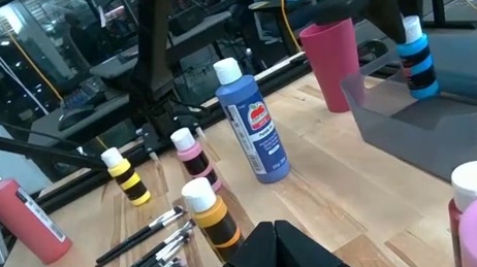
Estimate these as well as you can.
Which side of the red bottle seen at (4, 197) needs a block so the blue bottle seen at (237, 93) can't slide sideways into it, right or left, from the camera's view?
[A] left
[B] right
-> B
Measuring distance in pixels from the image's bottom edge, which of the blue bottle seen at (237, 93) or the red bottle seen at (4, 197) is farther?
[A] the blue bottle
[B] the red bottle
-> A
With y measured upward from the image's bottom edge, which of the blue bottle seen at (237, 93) or the red cup seen at (327, 40) comes first when sorting by y descending?
[A] the blue bottle
[B] the red cup
-> B
As a diptych made by cutting this image in two, which panel shows the red bottle seen at (4, 197), right or left?
[A] left
[B] right
-> A
Suppose the image is cut down the middle and the two halves trade places. Would the red cup seen at (327, 40) then sit in the left-hand half?
[A] no
[B] yes
-> B
